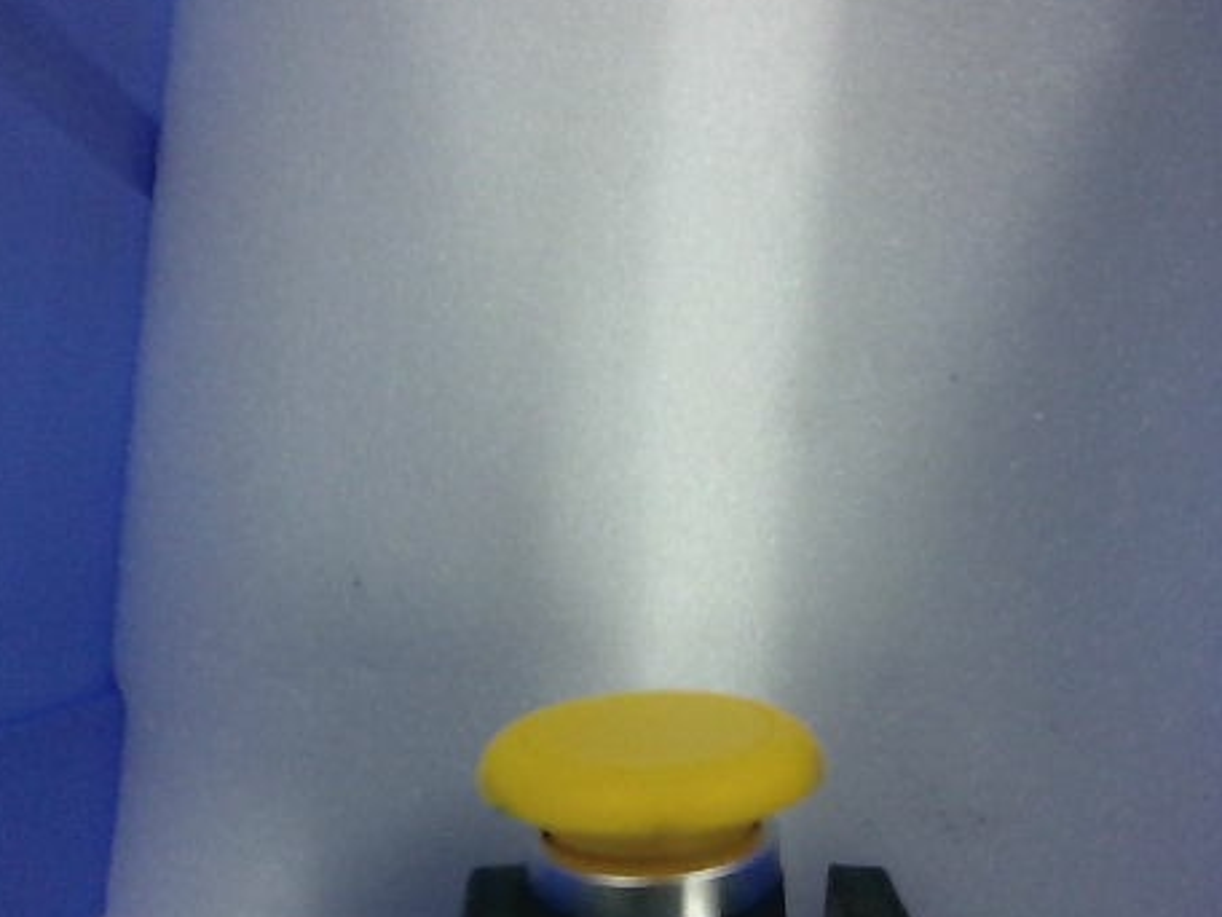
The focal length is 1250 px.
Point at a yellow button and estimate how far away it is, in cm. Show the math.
Location: (631, 778)
Edge pixels: (481, 780), (818, 780)
Size in pixels = 818 - 481 = 337 px
Real size ~ 3.9 cm
Distance = focal length * real size / size in pixels = 1250 * 3.9 / 337 = 14.5 cm
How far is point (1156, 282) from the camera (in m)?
0.187
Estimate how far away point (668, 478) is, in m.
0.186
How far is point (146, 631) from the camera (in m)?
0.184
